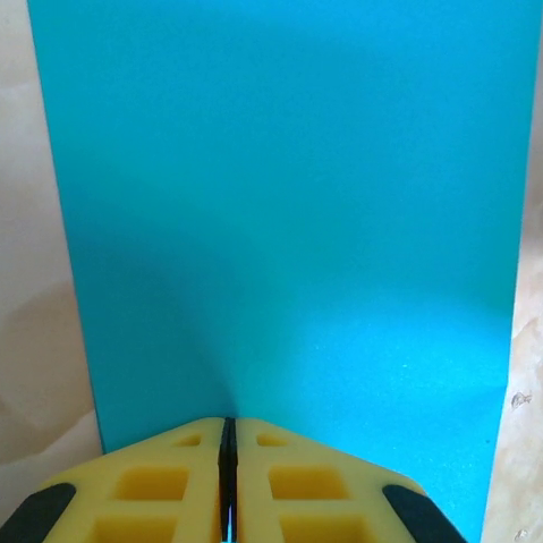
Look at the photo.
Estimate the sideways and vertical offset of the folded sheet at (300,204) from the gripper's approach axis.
1.5 cm right and 4.5 cm up.

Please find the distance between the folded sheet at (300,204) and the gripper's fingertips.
5.1 cm.

